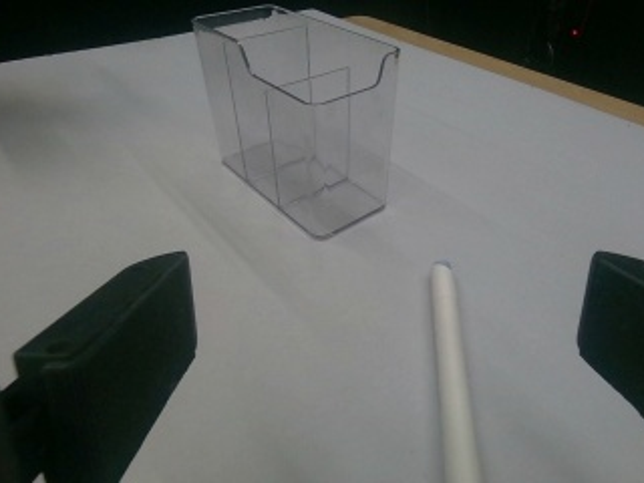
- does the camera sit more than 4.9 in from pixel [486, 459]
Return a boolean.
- True
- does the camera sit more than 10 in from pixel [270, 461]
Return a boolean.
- False
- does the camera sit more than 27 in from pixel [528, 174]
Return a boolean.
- False
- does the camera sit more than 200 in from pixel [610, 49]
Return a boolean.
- False
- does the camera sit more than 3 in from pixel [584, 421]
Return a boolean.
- True
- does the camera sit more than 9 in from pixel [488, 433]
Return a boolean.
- False
